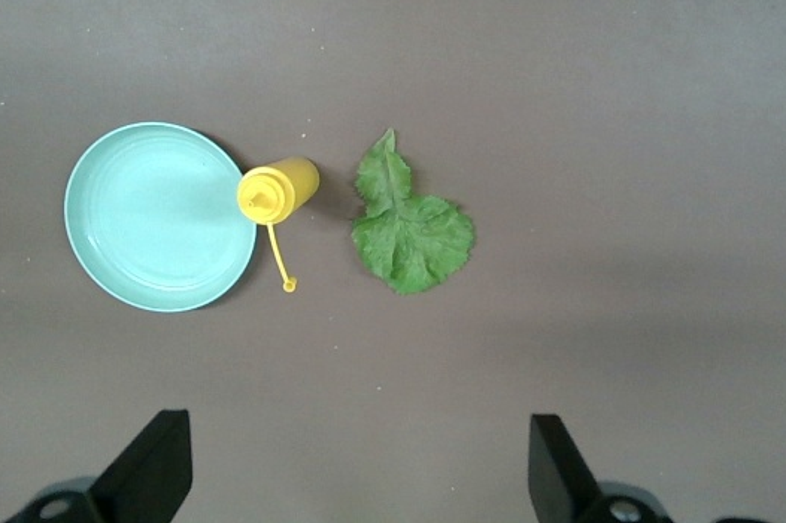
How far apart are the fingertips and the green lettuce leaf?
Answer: Roughly 17.4 in.
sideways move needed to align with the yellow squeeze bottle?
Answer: 3.5 in to the left.
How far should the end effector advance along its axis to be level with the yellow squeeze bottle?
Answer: Roughly 11.7 in.
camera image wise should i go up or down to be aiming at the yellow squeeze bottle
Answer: Up.
